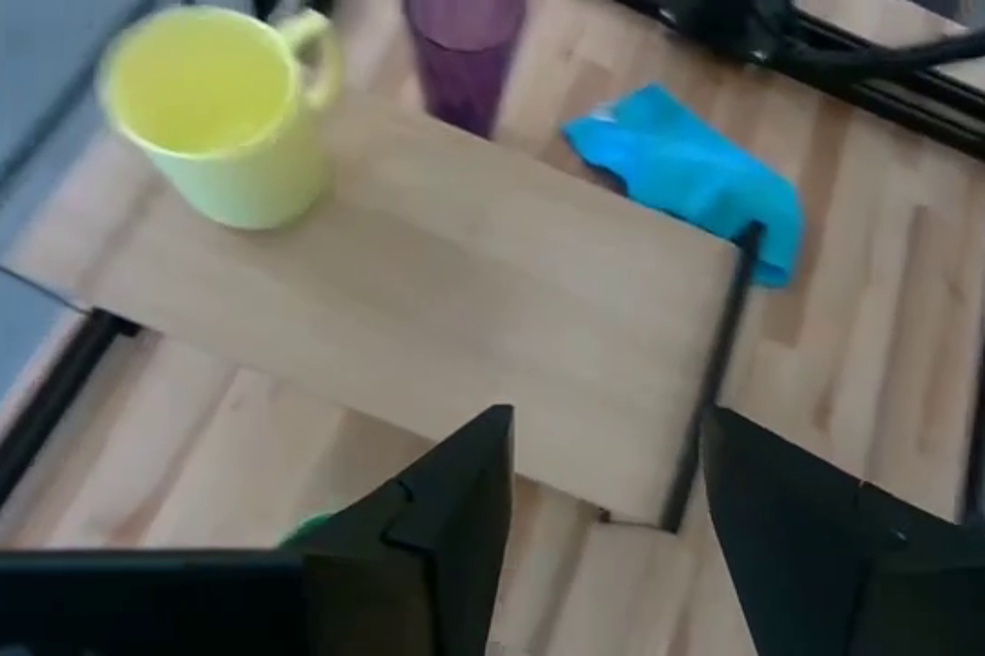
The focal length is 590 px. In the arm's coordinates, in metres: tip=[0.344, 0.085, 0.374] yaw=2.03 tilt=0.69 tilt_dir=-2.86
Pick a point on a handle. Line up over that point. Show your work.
Handle: pixel (301, 33)
Where the gripper would land: (521, 502)
Error right in the image ≈ -0.130 m
Error up in the image ≈ 0.237 m
Image right, in the arm's axes = (cos(yaw), sin(yaw)) = (cos(2.03), sin(2.03)) = (-0.443, 0.896)
Image up, in the arm's axes = (-sin(yaw), cos(yaw)) = (-0.896, -0.443)
Move = error right · image right + error up · image up = -0.130 · (-0.443, 0.896) + 0.237 · (-0.896, -0.443) = (-0.155, -0.221) m
Target = tip + move = (0.344, 0.085) + (-0.155, -0.221) = (0.189, -0.136) m
Length of the move = √((-0.155)² + (-0.221)²) = 0.270 m
Lined up to begin with (within 0.02 m)? 0.270 ≥ 0.02, so no
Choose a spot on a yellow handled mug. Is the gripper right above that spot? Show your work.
Yellow handled mug: pixel (208, 101)
Where the gripper would land: (521, 502)
Error right in the image ≈ -0.180 m
Error up in the image ≈ 0.206 m
Image right, in the arm's axes = (cos(yaw), sin(yaw)) = (cos(2.03), sin(2.03)) = (-0.443, 0.896)
Image up, in the arm's axes = (-sin(yaw), cos(yaw)) = (-0.896, -0.443)
Move = error right · image right + error up · image up = -0.180 · (-0.443, 0.896) + 0.206 · (-0.896, -0.443) = (-0.105, -0.253) m
Target = tip + move = (0.344, 0.085) + (-0.105, -0.253) = (0.239, -0.168) m
Length of the move = √((-0.105)² + (-0.253)²) = 0.274 m
Lined up (within 0.02 m)? 0.274 ≥ 0.02, so no
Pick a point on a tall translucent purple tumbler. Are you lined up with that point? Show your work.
Tall translucent purple tumbler: pixel (464, 30)
Where the gripper would land: (521, 502)
Error right in the image ≈ -0.051 m
Error up in the image ≈ 0.342 m
Image right, in the arm's axes = (cos(yaw), sin(yaw)) = (cos(2.03), sin(2.03)) = (-0.443, 0.896)
Image up, in the arm's axes = (-sin(yaw), cos(yaw)) = (-0.896, -0.443)
Move = error right · image right + error up · image up = -0.051 · (-0.443, 0.896) + 0.342 · (-0.896, -0.443) = (-0.284, -0.197) m
Target = tip + move = (0.344, 0.085) + (-0.284, -0.197) = (0.060, -0.112) m
Length of the move = √((-0.284)² + (-0.197)²) = 0.346 m
Lined up (within 0.02 m)? 0.346 ≥ 0.02, so no
